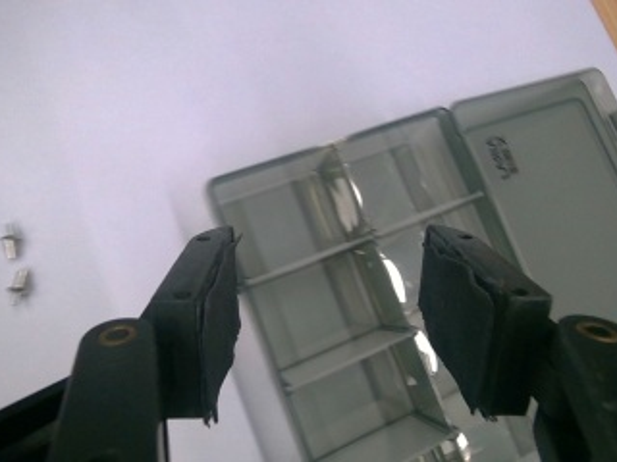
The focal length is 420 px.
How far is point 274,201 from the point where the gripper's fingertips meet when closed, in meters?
0.122

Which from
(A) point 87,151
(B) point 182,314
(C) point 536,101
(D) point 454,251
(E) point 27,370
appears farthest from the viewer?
(C) point 536,101

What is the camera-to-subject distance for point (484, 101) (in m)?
0.246

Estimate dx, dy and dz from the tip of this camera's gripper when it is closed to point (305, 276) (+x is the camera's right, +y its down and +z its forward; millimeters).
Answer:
(-6, 16, 113)

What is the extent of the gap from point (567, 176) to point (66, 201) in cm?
28.7

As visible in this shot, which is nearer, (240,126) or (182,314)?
(182,314)

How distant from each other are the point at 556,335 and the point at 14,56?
0.271 metres

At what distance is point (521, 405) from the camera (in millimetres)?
76

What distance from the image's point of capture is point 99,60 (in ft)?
0.740

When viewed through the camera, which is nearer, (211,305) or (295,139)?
(211,305)

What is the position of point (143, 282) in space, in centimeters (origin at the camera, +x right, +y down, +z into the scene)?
(-8.4, 2.6, 21.0)

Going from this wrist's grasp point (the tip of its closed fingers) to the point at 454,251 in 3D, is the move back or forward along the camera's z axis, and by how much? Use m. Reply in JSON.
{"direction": "back", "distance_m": 0.022}

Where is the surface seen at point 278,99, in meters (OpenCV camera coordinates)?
(-0.017, -0.076, 0.242)

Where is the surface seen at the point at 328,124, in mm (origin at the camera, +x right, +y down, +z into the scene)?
(12, -62, 245)

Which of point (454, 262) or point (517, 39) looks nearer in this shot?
point (454, 262)

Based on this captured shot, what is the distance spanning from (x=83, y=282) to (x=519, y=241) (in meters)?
0.240

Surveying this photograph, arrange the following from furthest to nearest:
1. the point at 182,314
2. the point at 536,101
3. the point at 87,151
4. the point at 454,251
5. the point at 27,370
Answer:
the point at 536,101 > the point at 87,151 > the point at 27,370 > the point at 454,251 > the point at 182,314

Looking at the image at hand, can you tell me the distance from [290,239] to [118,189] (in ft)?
0.309

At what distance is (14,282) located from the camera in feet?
0.642

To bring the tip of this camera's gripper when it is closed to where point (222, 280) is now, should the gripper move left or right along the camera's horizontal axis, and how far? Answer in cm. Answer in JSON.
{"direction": "left", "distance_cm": 2.2}

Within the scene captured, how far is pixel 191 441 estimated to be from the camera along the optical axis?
0.201 meters

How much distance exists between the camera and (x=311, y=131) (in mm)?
242

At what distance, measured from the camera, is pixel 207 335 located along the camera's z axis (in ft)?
0.239

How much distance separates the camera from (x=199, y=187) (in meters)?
0.224

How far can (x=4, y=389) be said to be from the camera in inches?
7.43

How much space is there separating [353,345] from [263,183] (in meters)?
0.099

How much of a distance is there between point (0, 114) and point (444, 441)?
27.0cm
